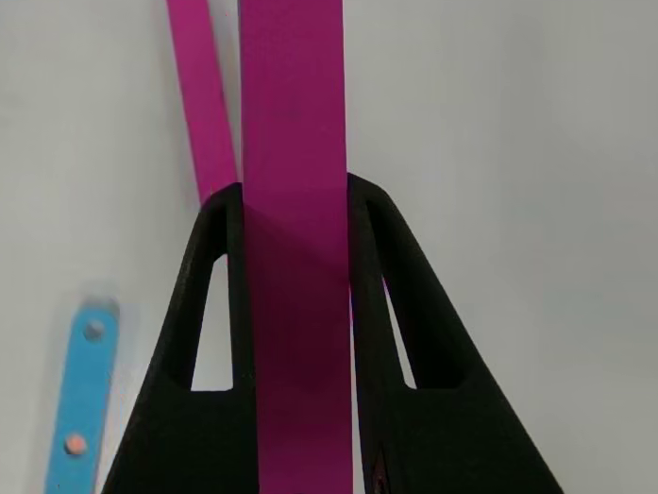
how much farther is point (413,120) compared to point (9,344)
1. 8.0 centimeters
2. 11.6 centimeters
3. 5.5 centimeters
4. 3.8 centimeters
3.
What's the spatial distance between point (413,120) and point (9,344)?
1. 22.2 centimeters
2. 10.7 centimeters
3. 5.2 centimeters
1.
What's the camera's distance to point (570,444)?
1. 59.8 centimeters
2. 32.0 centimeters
2.
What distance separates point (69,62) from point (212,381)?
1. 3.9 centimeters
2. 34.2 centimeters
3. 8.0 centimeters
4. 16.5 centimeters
4.
